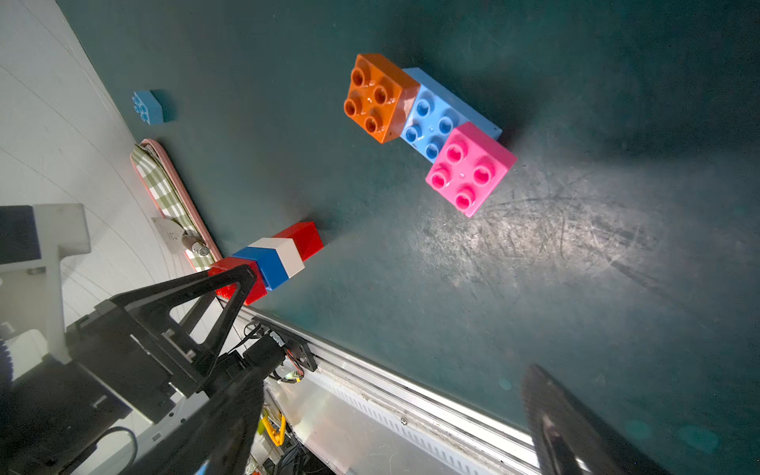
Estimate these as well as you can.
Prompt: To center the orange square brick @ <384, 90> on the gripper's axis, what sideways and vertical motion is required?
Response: Shift 1 mm left and 89 mm up.

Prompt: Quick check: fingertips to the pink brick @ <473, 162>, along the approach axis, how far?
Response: Something like 68 mm.

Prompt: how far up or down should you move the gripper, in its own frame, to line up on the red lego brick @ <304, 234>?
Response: It's 41 mm down in the gripper's frame.

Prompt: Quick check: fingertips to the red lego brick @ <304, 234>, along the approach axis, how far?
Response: Something like 195 mm.

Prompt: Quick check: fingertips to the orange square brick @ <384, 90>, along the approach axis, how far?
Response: Something like 91 mm.

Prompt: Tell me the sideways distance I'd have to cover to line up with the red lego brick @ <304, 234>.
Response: Close to 86 mm left.

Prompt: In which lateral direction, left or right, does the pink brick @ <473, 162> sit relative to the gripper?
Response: My answer: right.

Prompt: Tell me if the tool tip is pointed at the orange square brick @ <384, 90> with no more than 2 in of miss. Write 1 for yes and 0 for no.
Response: 0

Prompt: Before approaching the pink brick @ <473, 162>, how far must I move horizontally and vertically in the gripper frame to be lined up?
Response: It's 43 mm right and 59 mm up in the gripper's frame.

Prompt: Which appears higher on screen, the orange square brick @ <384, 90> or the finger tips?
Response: In the image, the orange square brick @ <384, 90> appears higher than the finger tips.

